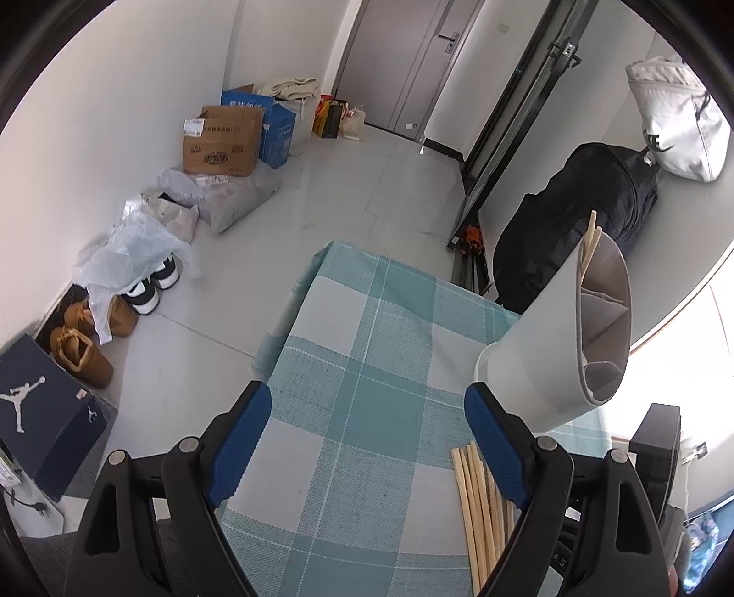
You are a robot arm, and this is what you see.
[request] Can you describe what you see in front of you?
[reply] I see a table with a checked cloth, a white holder and some wooden chopsticks on it, with shoes, boxes and bags along the wall of a hallway behind, and my gripper's two fingers in front.
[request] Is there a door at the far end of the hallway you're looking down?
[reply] Yes, there is a grey door at the far end.
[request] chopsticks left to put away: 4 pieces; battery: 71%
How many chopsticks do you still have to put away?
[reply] 4 pieces
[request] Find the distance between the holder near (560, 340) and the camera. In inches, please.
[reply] About 6.2 inches
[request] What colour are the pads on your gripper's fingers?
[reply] The pads are blue.
